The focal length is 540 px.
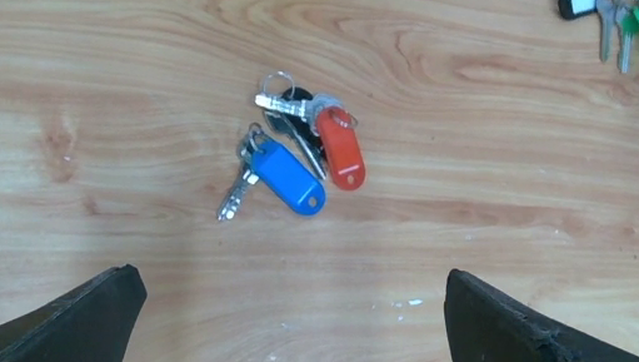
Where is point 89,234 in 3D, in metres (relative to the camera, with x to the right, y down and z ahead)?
(-0.113, 0.026, 0.259)

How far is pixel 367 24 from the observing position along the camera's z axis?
13.26 inches

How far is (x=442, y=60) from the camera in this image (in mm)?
352

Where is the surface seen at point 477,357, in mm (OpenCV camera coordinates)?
(35, 39, 120)

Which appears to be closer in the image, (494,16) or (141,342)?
(141,342)

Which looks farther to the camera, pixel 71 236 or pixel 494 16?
pixel 494 16

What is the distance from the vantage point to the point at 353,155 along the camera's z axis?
30.3 centimetres

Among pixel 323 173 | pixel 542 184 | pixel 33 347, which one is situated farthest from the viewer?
pixel 542 184

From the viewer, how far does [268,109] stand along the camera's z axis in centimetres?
30.2

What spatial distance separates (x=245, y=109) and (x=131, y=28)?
7.3cm

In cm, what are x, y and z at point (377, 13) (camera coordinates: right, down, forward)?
(3.5, -10.2, 34.1)

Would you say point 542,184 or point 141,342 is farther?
point 542,184

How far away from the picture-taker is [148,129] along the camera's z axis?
27.8cm

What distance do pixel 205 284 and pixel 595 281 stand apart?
0.854 ft

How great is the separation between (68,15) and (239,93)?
0.10 m

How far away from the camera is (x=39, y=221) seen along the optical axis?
0.827ft

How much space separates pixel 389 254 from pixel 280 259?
0.216 ft

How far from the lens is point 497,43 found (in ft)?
1.22

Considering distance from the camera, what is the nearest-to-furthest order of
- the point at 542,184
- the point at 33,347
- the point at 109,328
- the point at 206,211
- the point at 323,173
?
the point at 33,347 < the point at 109,328 < the point at 206,211 < the point at 323,173 < the point at 542,184

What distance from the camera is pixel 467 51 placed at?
360 mm

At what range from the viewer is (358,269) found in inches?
12.06

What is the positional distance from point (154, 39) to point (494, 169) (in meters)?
0.22

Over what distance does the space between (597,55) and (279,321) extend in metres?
0.30
